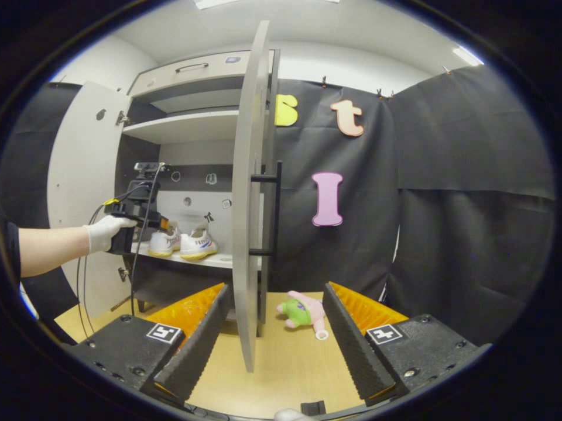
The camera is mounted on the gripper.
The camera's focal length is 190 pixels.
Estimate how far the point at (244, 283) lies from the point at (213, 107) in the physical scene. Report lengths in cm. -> Roughly 79.8 centimetres in a straight line.
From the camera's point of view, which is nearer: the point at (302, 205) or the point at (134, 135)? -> It looks like the point at (134, 135) is nearer.
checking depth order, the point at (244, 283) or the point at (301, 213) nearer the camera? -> The point at (244, 283) sits closer.
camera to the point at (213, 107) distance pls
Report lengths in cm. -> 65.4 centimetres from the camera.
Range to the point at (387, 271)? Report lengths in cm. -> Somewhere near 99.2 centimetres.
